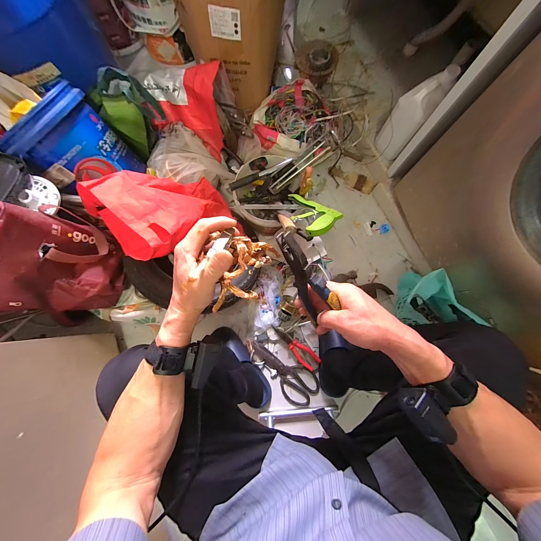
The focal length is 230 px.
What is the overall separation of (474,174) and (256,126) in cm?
61.9

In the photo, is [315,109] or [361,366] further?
[315,109]

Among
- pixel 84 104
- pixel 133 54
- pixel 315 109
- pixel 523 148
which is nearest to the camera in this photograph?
pixel 523 148

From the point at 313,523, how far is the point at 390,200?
846 millimetres

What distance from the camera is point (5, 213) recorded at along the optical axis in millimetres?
406

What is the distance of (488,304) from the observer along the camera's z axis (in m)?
0.582

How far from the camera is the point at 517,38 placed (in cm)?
38.7

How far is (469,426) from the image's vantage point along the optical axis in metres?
0.271

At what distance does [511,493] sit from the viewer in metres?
0.262

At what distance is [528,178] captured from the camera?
42.6cm

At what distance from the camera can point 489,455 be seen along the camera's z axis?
10.29 inches

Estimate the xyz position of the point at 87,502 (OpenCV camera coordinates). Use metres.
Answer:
(-0.199, 0.252, 0.250)

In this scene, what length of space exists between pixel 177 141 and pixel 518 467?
38.30 inches

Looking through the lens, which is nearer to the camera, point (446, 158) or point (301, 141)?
point (446, 158)

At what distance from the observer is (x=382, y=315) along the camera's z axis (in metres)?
0.292

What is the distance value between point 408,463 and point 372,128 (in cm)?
95.8

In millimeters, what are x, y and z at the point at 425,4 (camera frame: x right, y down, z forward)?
(632, -1089, 940)

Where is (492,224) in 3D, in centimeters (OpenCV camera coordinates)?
(46.9, -9.8, 48.5)

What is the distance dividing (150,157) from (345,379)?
3.020 feet

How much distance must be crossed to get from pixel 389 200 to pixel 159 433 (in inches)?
34.81

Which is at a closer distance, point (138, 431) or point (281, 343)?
point (138, 431)

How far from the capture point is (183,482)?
333mm

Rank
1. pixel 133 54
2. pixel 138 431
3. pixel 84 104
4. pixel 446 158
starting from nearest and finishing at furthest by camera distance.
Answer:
pixel 138 431 < pixel 446 158 < pixel 84 104 < pixel 133 54
